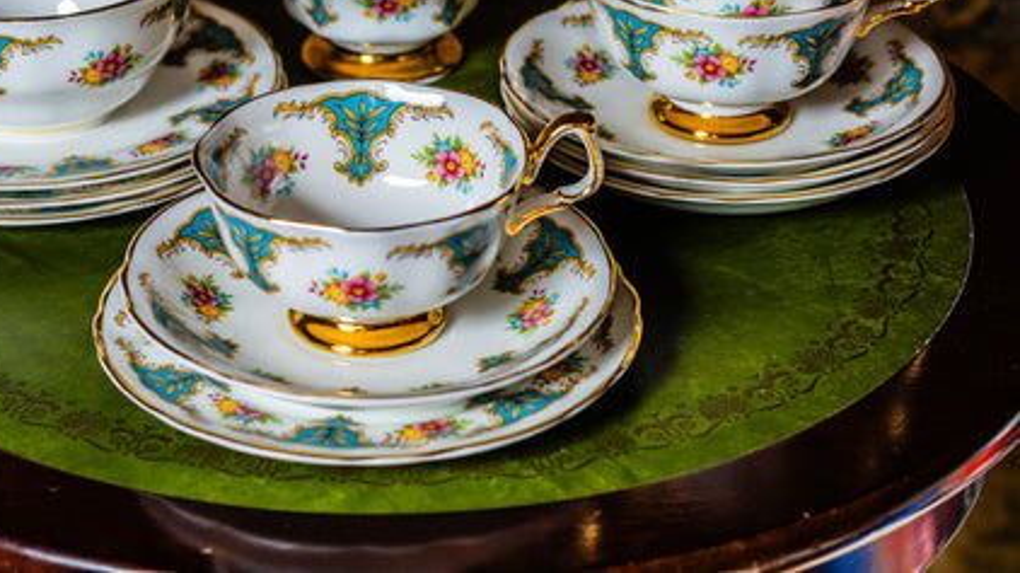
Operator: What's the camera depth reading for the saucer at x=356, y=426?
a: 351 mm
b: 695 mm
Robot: b
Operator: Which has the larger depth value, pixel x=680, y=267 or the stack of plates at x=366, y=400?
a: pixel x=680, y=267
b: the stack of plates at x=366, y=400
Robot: a
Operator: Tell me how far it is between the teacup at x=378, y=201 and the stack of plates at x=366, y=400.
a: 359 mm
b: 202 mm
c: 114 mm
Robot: c
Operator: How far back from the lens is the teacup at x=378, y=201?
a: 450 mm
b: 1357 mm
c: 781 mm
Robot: c
